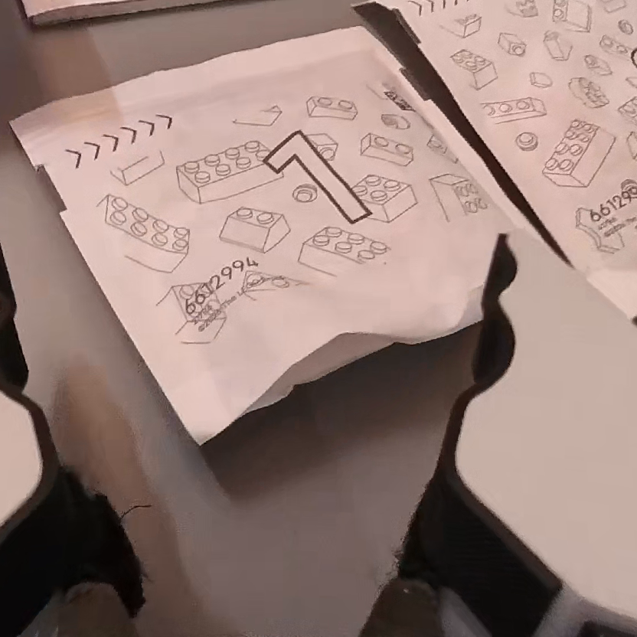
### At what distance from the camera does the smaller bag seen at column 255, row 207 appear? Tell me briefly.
17.4 cm or so.

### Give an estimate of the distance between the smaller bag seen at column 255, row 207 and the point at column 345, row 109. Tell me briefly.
Close to 4.9 cm.

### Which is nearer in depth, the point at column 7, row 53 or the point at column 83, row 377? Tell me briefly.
The closer one is the point at column 83, row 377.

